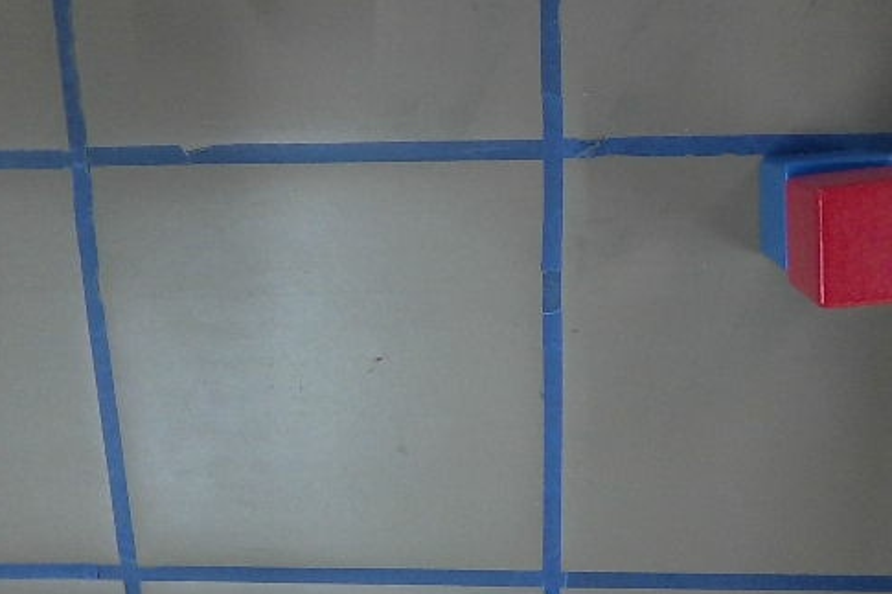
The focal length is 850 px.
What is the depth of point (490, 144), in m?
0.42
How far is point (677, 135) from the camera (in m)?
0.42
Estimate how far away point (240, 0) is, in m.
0.42
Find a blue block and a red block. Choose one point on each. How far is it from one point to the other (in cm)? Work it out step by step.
Blue block: pixel (780, 168), depth ≈ 38.3 cm
Red block: pixel (863, 227), depth ≈ 33.1 cm
Gap across the image ≈ 3.6 cm
Depth gap = 38.3 − 33.1 = 5.2 cm
Straight-line distance = √(gap across the image² + depth gap²) = √(3.6² + 5.2²) = 6.3 cm
